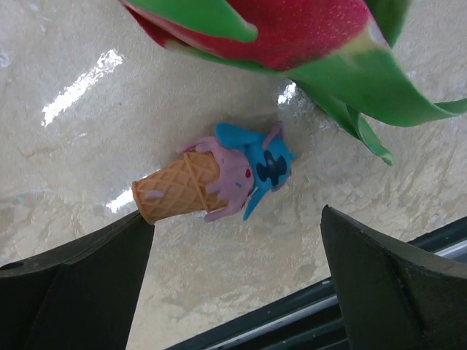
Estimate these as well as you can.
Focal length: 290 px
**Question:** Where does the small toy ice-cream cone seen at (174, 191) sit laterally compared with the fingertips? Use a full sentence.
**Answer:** The TCP must translate sideways to align with the small toy ice-cream cone seen at (174, 191), by 2.6 cm left.

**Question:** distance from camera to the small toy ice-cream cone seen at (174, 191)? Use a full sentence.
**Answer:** Looking through the camera, the small toy ice-cream cone seen at (174, 191) is about 12.2 cm away.

